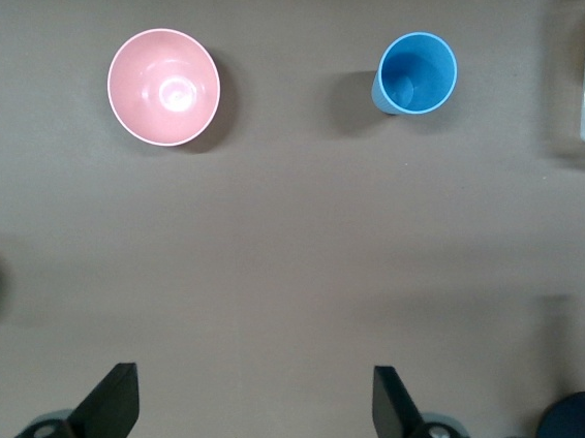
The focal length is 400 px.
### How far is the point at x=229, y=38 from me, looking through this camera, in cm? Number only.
52.4

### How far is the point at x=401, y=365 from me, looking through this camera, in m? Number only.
0.578

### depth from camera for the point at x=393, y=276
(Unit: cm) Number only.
56.2

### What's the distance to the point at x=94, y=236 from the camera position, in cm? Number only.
55.6

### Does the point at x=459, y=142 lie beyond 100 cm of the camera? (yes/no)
No.

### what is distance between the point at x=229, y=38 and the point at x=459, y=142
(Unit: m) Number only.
0.333

